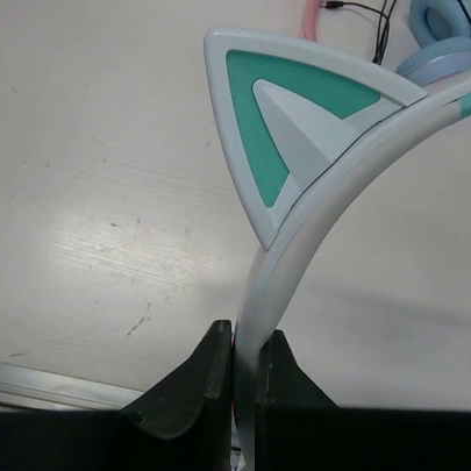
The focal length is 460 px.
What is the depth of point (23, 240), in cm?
46.0
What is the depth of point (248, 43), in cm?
10.0
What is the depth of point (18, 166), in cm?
46.3
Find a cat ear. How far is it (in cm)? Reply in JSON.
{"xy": [293, 99], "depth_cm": 10.5}
